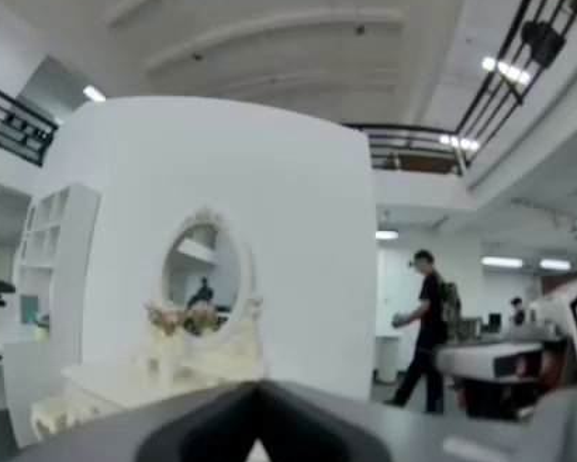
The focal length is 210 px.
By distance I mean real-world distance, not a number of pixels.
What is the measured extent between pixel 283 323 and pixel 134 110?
2237mm

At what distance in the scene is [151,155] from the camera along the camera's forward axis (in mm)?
1339

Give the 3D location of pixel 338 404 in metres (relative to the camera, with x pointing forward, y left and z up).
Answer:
(0.067, -0.023, -0.067)

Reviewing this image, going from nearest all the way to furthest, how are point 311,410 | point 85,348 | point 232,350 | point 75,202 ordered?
1. point 311,410
2. point 232,350
3. point 85,348
4. point 75,202

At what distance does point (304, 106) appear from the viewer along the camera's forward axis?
4446mm

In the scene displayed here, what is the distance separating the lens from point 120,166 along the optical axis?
1.38 metres

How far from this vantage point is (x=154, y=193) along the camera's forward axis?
3.984 feet

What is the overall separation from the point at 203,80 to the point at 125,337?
535.0cm

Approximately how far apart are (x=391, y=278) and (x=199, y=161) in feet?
10.83

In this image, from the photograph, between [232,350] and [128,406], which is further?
[232,350]

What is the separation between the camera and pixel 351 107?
433.9 cm

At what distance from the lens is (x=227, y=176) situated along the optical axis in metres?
1.16

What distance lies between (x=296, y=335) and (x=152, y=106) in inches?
83.04

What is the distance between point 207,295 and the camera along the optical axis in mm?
992

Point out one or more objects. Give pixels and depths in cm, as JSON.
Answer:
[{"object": "table", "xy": [124, 389], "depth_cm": 50.6}]

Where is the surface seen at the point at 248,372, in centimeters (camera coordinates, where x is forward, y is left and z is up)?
(72.5, 15.1, -57.3)

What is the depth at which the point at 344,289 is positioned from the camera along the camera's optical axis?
2.900 ft

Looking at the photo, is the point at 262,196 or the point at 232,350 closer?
the point at 232,350
